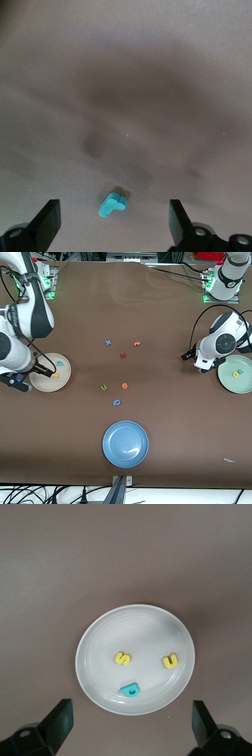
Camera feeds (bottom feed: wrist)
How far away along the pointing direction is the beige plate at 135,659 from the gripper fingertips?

19.3 cm.

